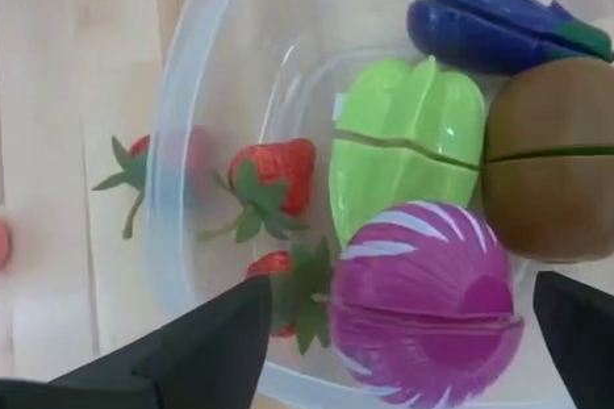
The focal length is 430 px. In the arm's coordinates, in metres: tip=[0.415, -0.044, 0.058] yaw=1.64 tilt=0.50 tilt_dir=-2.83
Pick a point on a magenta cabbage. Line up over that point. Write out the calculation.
Magenta cabbage: at (422, 303)
Where the gripper would land: (406, 288)
Error right in the image ~ 0.004 m
Error up in the image ~ -0.002 m
Image right, in the arm's axes = (cos(yaw), sin(yaw)) = (cos(1.64), sin(1.64)) = (-0.069, 0.998)
Image up, in the arm's axes = (-sin(yaw), cos(yaw)) = (-0.998, -0.069)
Move = error right * image right + error up * image up = 0.004 * (-0.069, 0.998) + (-0.002) * (-0.998, -0.069) = (0.002, 0.004) m
Target = tip + move = (0.415, -0.044) + (0.002, 0.004) = (0.417, -0.040) m
Length of the move = sqrt(0.002**2 + 0.004**2) = 0.004 m
Lined up before the move (within 0.02 m)? 0.004 < 0.02, so yes
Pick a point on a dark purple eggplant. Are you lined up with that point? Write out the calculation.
Dark purple eggplant: at (501, 24)
Where the gripper would land: (406, 288)
Error right in the image ~ 0.032 m
Error up in the image ~ 0.088 m
Image right, in the arm's axes = (cos(yaw), sin(yaw)) = (cos(1.64), sin(1.64)) = (-0.069, 0.998)
Image up, in the arm's axes = (-sin(yaw), cos(yaw)) = (-0.998, -0.069)
Move = error right * image right + error up * image up = 0.032 * (-0.069, 0.998) + 0.088 * (-0.998, -0.069) = (-0.090, 0.026) m
Target = tip + move = (0.415, -0.044) + (-0.090, 0.026) = (0.325, -0.018) m
Length of the move = sqrt((-0.090)**2 + 0.026**2) = 0.094 m
Lined up (within 0.02 m)? 0.094 >= 0.02, so no
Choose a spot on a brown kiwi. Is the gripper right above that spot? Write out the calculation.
Brown kiwi: at (567, 159)
Where the gripper would land: (406, 288)
Error right in the image ~ 0.046 m
Error up in the image ~ 0.036 m
Image right, in the arm's axes = (cos(yaw), sin(yaw)) = (cos(1.64), sin(1.64)) = (-0.069, 0.998)
Image up, in the arm's axes = (-sin(yaw), cos(yaw)) = (-0.998, -0.069)
Move = error right * image right + error up * image up = 0.046 * (-0.069, 0.998) + 0.036 * (-0.998, -0.069) = (-0.039, 0.043) m
Target = tip + move = (0.415, -0.044) + (-0.039, 0.043) = (0.376, -0.001) m
Length of the move = sqrt((-0.039)**2 + 0.043**2) = 0.058 m
Lined up (within 0.02 m)? 0.058 >= 0.02, so no
